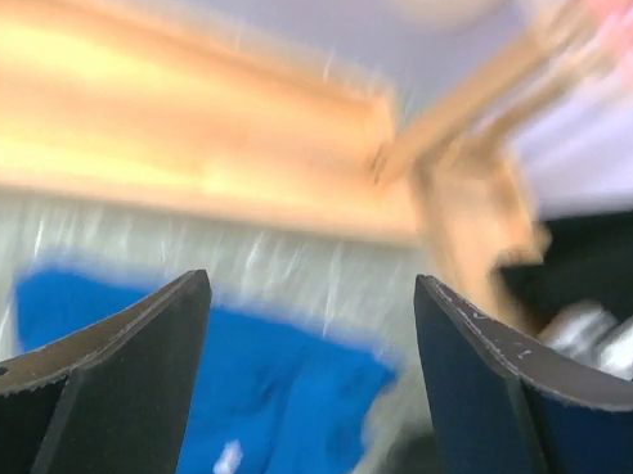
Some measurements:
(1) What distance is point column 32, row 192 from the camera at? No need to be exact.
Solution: 41 centimetres
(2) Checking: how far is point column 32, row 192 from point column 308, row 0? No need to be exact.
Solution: 44 centimetres
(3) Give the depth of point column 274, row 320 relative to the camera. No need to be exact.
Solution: 53 centimetres
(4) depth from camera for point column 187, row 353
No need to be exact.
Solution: 13 centimetres
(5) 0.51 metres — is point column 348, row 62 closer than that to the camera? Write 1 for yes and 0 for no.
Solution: 0
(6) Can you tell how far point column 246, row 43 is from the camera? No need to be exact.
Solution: 71 centimetres
